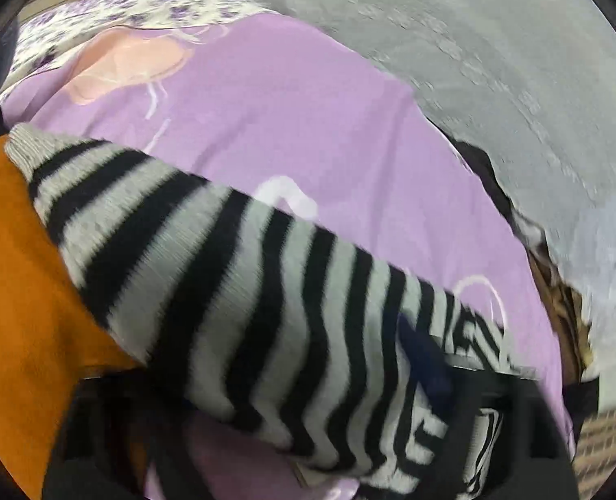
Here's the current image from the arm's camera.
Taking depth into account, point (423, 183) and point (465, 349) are 6.5in apart.
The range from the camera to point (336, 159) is 7.3in.
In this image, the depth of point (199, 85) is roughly 6.5in.
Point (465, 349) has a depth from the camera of 6.4in.
